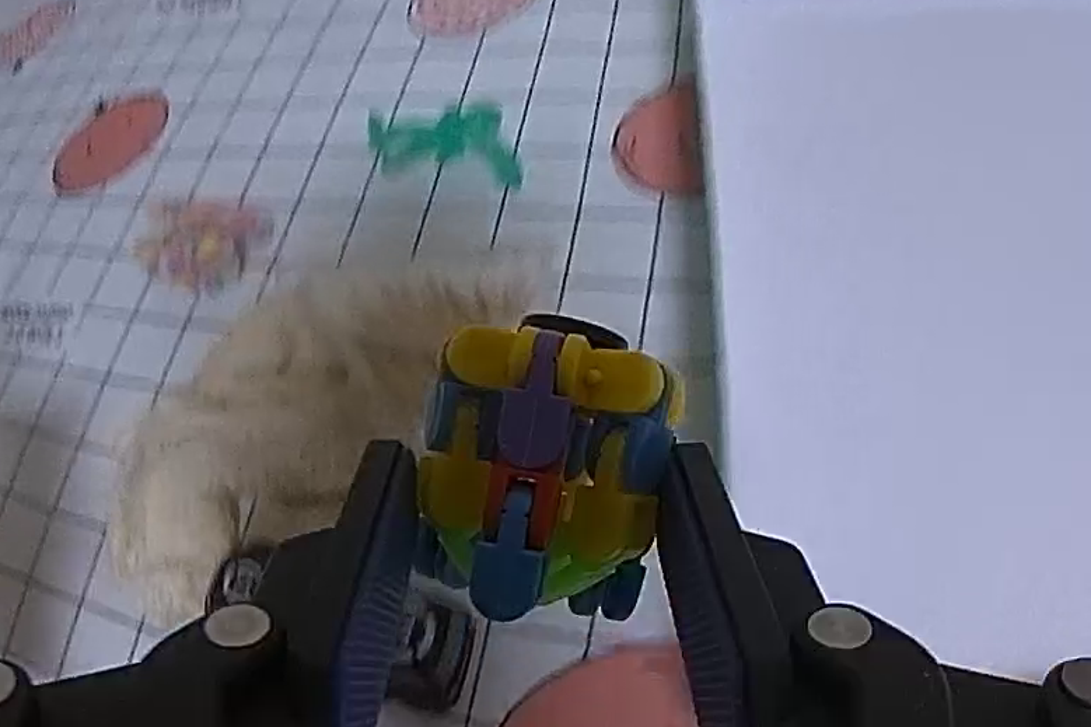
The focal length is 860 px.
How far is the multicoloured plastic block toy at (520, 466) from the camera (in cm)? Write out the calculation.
Real size ≈ 3.2 cm
Endpoints: (426, 446), (656, 496)
Size in the image = sqrt((656 - 426)^2 + (496 - 446)^2) = 235 px
Depth = focal length * real size / size in the image = 860 * 3.2 / 235 = 11.7 cm
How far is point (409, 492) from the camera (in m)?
0.113
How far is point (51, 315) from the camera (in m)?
0.339
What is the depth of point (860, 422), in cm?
23.7
